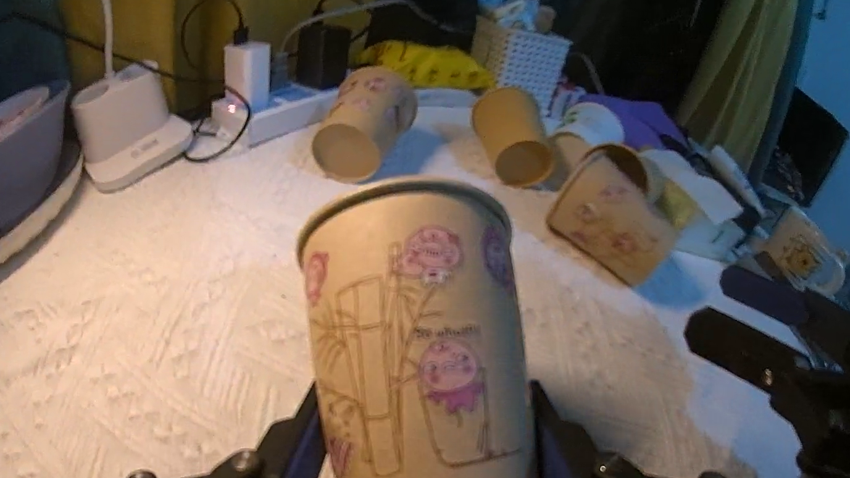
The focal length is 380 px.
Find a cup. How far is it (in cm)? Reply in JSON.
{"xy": [415, 352], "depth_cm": 8.4}
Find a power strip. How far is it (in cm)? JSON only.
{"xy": [279, 108], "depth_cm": 29.0}
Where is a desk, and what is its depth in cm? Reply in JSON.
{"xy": [118, 340], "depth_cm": 14.6}
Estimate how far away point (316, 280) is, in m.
0.10
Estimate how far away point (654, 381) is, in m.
0.20
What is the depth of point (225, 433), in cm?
13.6
